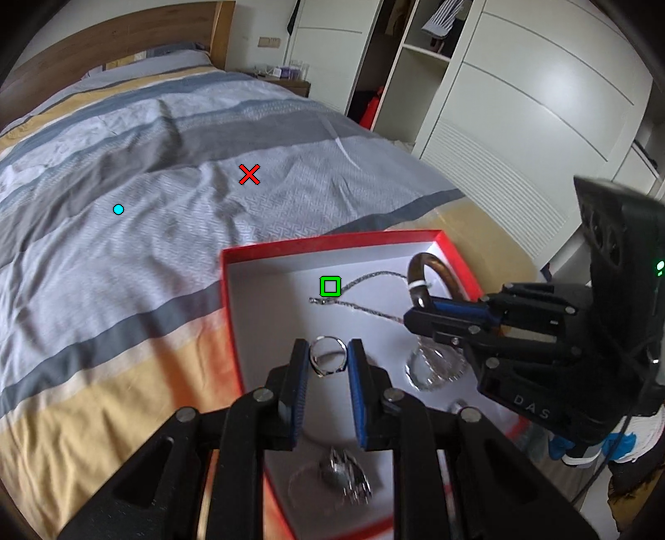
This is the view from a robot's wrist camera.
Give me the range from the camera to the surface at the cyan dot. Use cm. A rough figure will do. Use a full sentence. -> By my estimate, the surface at the cyan dot is 20 centimeters from the camera.
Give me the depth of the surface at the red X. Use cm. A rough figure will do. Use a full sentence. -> The distance from the camera to the surface at the red X is 28 centimeters.
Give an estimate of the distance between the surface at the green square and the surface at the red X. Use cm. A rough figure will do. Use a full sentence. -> The surface at the green square and the surface at the red X are 18 centimeters apart.
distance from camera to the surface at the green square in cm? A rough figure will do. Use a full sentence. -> From where the picture was taken, the surface at the green square is about 22 centimeters away.
